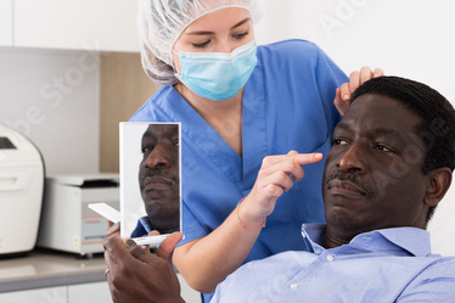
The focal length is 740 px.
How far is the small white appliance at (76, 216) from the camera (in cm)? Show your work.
Edges: (81, 174), (81, 256)
True size ≈ 27.8 cm
Size in the image = 256 - 174 = 82 px
Distance from the camera = focal length · true size / size in the image = 740 · 27.8 / 82 = 250.9 cm
